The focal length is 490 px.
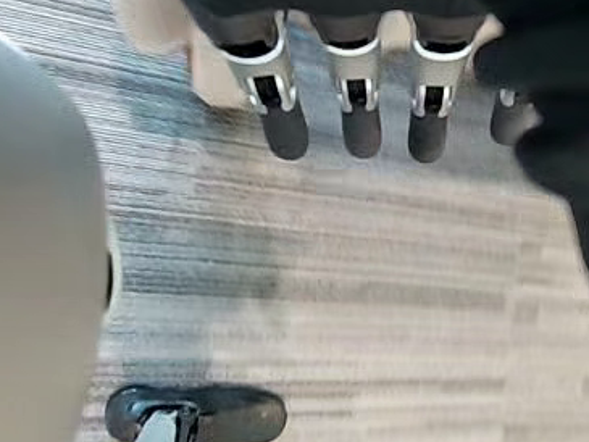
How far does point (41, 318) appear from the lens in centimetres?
13.9

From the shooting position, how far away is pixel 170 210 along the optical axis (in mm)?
562

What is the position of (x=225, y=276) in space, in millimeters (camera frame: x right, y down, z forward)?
(-74, 62, 579)

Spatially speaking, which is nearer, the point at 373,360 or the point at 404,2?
the point at 404,2

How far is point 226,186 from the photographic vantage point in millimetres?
567

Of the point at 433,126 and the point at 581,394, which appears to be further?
the point at 581,394

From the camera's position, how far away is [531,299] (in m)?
0.62

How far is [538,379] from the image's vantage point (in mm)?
643

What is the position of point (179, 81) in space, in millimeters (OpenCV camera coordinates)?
(-120, -151, 545)

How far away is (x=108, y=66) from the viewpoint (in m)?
0.53

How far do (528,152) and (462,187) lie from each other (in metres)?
0.57

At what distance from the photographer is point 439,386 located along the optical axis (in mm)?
626

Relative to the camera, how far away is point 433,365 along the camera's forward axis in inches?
24.43

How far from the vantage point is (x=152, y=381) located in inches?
22.87

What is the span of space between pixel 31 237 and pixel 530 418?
69.9 centimetres

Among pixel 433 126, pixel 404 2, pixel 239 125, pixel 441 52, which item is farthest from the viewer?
pixel 239 125

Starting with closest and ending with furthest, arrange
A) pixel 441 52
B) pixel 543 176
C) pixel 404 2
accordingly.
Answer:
pixel 543 176 → pixel 404 2 → pixel 441 52

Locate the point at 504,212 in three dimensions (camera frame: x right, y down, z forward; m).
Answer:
(0.274, -0.010, 0.603)

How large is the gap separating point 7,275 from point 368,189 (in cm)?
48.2

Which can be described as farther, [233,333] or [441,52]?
[233,333]

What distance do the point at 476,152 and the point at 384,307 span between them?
0.748ft

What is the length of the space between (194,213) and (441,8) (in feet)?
1.65

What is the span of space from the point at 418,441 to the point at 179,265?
0.37m
